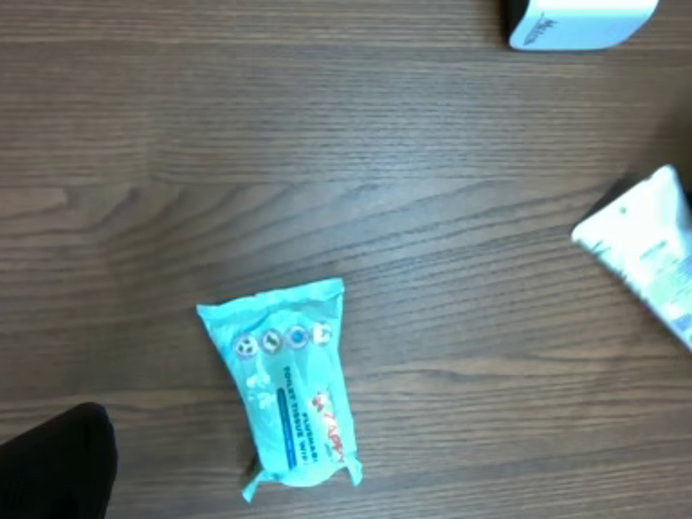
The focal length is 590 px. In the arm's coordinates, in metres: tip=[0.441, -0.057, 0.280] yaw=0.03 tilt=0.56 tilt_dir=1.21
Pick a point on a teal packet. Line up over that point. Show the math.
Teal packet: at (274, 328)
Spot straight below the gripper: (310, 310)
Gap right in the picture ≈ -0.021 m
Gap up in the picture ≈ -0.010 m
Picture right, in the arm's axes = (cos(yaw), sin(yaw)) = (cos(0.03), sin(0.03)) = (1.000, 0.030)
Picture up, in the arm's axes = (-sin(yaw), cos(yaw)) = (-0.030, 1.000)
Move = gap right * picture right + gap up * picture up = -0.021 * (1.000, 0.030) + (-0.010) * (-0.030, 1.000) = (-0.021, -0.011) m
Target = tip + move = (0.441, -0.057) + (-0.021, -0.011) = (0.420, -0.068) m
Length of the move = sqrt((-0.021)^2 + (-0.011)^2) = 0.024 m
Lined up before moving (within 0.02 m)? 0.024 >= 0.02, so no
